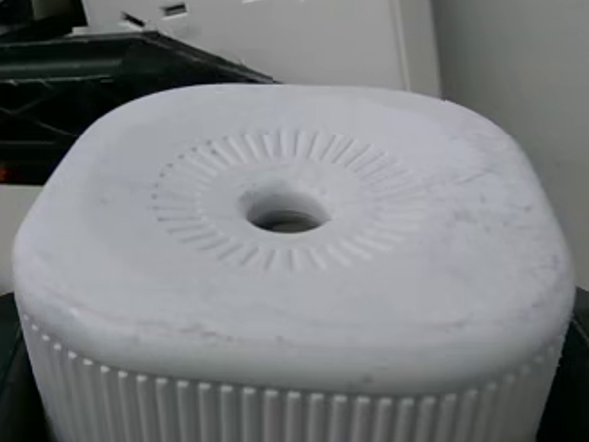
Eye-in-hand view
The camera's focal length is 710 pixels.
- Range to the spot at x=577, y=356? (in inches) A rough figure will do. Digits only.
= 3
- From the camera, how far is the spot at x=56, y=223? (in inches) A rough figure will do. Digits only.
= 3
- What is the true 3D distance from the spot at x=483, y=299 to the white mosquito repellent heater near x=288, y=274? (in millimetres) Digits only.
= 18
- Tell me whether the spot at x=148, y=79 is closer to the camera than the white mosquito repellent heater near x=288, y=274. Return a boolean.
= false
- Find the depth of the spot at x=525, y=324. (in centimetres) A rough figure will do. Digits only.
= 6
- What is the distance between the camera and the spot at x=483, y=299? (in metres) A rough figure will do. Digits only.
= 0.06
